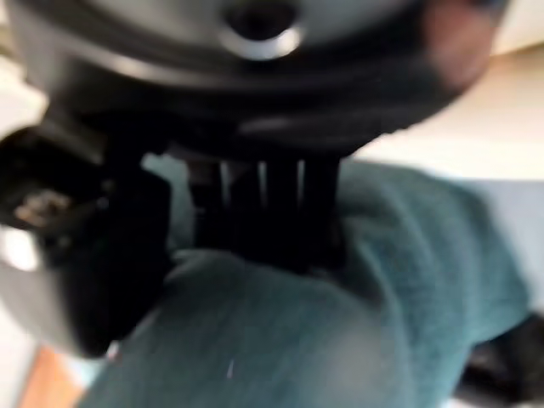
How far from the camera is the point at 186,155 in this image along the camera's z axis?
67 mm

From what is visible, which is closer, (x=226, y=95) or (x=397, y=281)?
(x=226, y=95)

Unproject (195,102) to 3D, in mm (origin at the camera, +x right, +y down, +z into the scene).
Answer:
(-15, -22, 50)

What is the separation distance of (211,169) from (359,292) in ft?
0.216

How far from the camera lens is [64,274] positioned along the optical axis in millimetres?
48

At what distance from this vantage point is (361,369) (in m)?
0.076

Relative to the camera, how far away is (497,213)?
0.180 meters

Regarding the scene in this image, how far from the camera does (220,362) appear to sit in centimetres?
6.4

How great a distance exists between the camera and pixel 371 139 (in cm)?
6.5

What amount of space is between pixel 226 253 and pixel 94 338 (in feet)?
0.133

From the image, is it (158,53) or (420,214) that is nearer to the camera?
(158,53)

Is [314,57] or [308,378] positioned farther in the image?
[308,378]

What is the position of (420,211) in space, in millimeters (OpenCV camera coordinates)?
(69, -1, 119)

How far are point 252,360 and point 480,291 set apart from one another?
0.156 metres

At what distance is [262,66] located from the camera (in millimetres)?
46

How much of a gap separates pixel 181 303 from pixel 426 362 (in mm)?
97

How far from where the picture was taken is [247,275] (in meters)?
0.079
